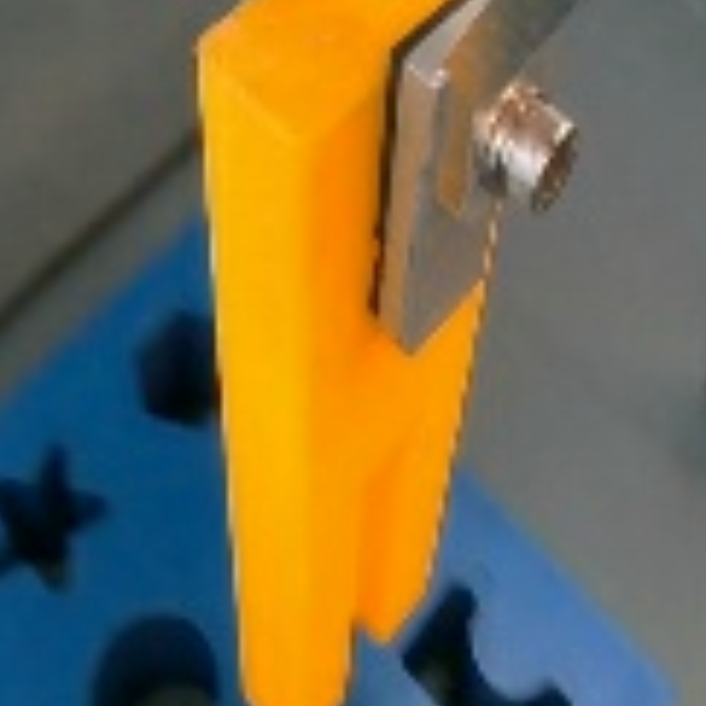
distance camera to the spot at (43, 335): 41.1 cm
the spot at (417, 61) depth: 11.4 cm
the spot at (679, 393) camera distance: 41.0 cm
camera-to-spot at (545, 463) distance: 39.1 cm
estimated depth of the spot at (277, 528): 16.8 cm
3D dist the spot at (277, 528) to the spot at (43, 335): 27.6 cm
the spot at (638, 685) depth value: 29.7 cm
